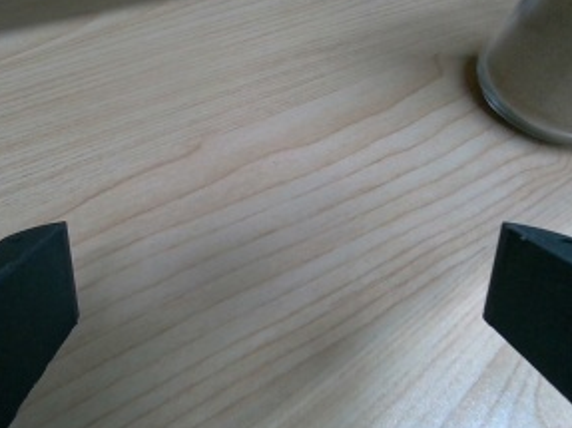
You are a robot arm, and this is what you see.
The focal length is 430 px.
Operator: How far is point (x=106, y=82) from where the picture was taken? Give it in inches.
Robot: approximately 7.5 inches
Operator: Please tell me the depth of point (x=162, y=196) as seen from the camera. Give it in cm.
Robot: approximately 16.2 centimeters
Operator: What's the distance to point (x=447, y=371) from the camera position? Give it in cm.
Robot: approximately 14.8 centimeters
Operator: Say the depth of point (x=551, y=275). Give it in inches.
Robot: approximately 3.3 inches
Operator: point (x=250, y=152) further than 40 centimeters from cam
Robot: no
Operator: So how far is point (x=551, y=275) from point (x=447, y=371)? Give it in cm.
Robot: approximately 7.6 centimeters
